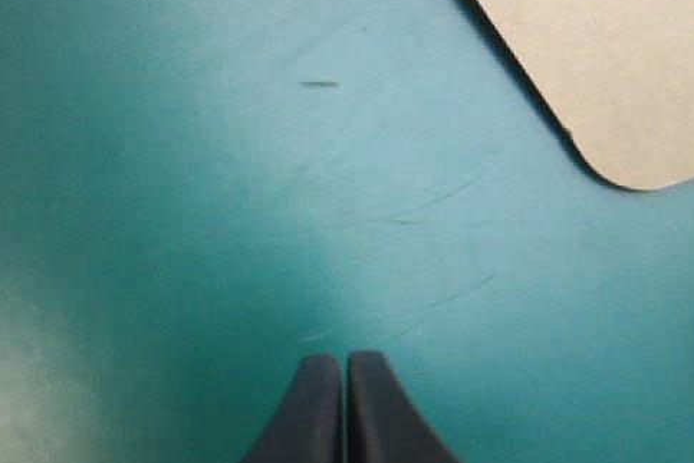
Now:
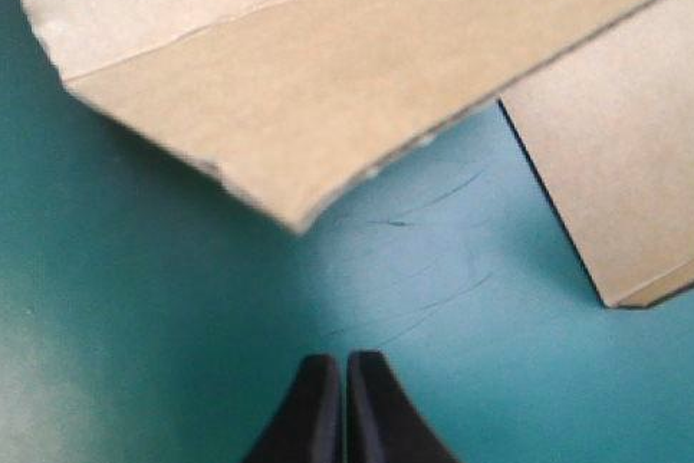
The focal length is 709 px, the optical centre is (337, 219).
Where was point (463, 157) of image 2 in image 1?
[467, 156]
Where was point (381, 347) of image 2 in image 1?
[383, 346]
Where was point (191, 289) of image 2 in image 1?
[194, 287]
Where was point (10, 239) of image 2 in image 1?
[15, 236]
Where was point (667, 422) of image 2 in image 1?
[670, 423]
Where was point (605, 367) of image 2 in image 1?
[608, 367]
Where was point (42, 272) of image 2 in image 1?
[46, 269]
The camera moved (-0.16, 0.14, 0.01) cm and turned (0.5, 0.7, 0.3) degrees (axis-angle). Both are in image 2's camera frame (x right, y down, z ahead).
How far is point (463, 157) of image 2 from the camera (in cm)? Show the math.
Match in image 1: (467, 156)
Lens distortion: small
With the camera's turn undone = (467, 156) rotated by (-0.5, -0.7, -0.3) degrees = (458, 162)
Parallax in x = 458 − 463 = -5 px, too small to triangulate
Depth ≈ 18.5 cm
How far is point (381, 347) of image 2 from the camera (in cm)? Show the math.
Match in image 1: (383, 346)
Lens distortion: small
With the camera's turn undone = (383, 346) rotated by (-0.5, -0.7, -0.3) degrees = (375, 352)
Parallax in x = 375 − 381 = -6 px, too small to triangulate
Depth ≈ 18.0 cm
